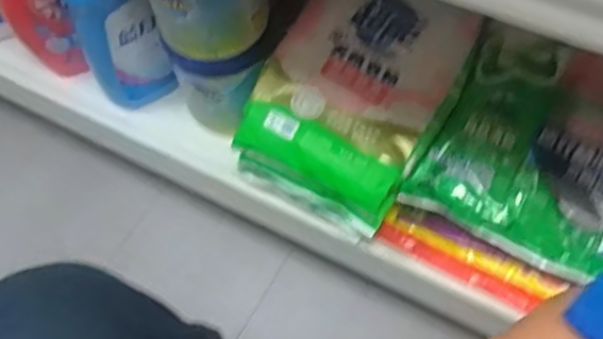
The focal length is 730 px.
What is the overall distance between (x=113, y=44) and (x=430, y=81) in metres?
0.329

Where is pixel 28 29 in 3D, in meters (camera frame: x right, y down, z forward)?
(-0.315, -0.162, 0.830)

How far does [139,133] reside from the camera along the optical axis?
90.8 centimetres

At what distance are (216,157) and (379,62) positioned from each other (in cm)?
26.5

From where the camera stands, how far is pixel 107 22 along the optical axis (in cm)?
72.5

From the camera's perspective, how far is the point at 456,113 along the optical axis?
2.225ft

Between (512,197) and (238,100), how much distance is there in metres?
0.287

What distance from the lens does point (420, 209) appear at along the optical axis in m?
0.709

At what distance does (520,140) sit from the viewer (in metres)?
0.656

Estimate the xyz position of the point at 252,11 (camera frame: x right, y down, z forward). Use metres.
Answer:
(-0.045, -0.147, 0.665)

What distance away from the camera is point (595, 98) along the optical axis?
65.5 centimetres

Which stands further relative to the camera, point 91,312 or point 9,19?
point 9,19

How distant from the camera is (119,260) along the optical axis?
97.7 centimetres

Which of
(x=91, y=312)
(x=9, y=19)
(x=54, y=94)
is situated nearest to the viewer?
(x=91, y=312)

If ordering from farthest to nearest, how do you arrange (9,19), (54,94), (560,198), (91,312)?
(54,94) > (9,19) > (560,198) > (91,312)

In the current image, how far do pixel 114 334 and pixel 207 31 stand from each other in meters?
0.343

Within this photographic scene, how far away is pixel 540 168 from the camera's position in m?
0.653

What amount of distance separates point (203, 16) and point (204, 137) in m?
0.230

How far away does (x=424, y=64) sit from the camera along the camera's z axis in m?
0.688

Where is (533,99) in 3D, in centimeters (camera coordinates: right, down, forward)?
(21.2, -6.4, 66.2)

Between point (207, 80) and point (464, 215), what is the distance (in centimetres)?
28.4

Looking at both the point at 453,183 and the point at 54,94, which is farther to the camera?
the point at 54,94

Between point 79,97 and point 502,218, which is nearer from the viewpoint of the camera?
point 502,218
